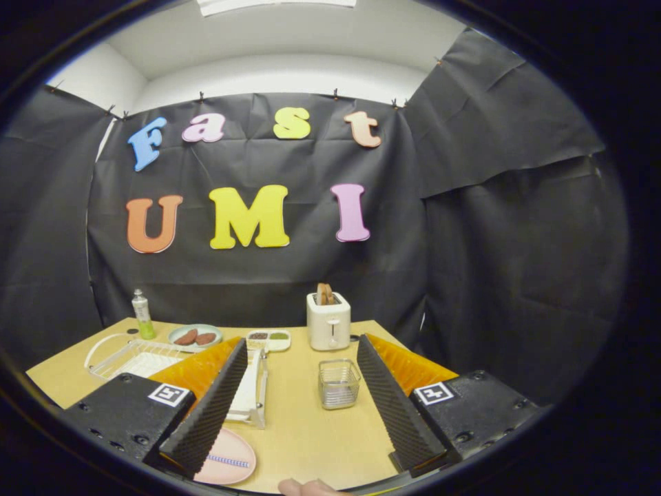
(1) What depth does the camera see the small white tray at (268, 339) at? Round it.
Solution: 69cm
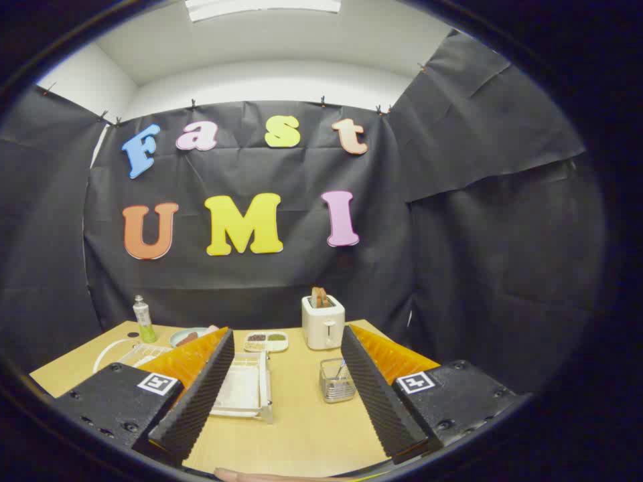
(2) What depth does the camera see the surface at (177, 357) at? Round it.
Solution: 8cm
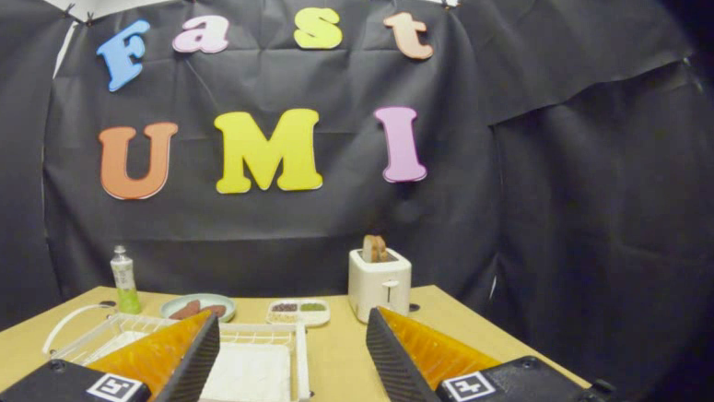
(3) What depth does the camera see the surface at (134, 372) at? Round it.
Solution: 6cm
